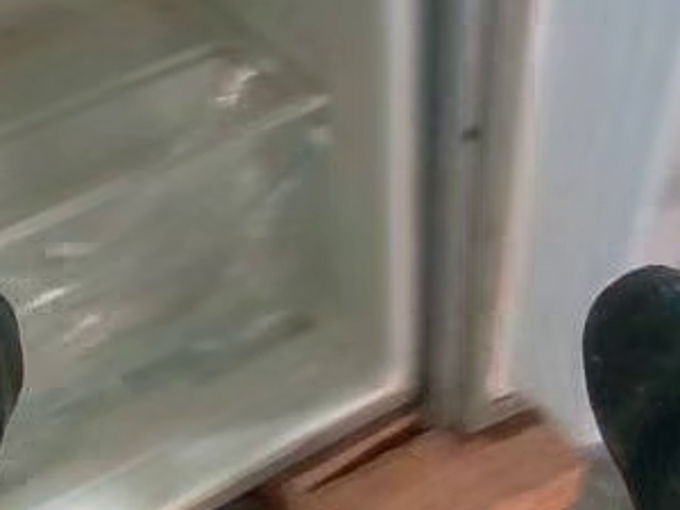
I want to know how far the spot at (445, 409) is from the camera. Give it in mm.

710 mm

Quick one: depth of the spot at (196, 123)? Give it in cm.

63.2 cm

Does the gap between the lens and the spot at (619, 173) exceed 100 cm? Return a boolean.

false

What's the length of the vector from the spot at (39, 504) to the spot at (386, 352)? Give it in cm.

28.0 cm

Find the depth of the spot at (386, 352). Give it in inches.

27.9 in

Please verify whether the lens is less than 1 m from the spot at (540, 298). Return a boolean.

true

